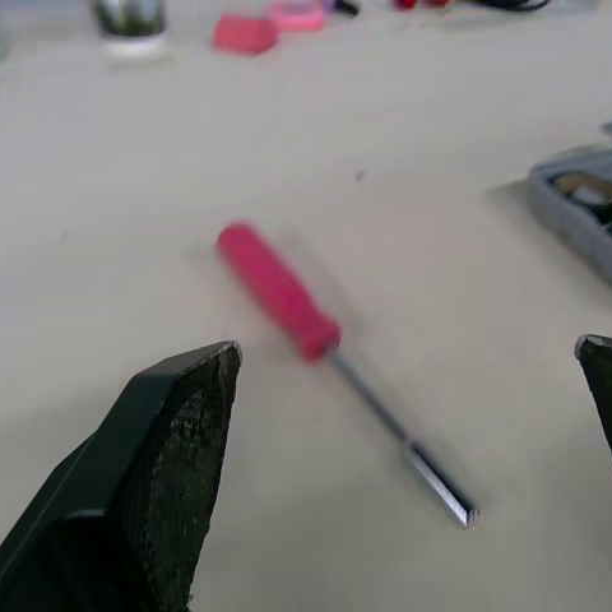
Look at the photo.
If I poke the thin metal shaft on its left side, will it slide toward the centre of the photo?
no

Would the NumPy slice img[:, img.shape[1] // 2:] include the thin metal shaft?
yes

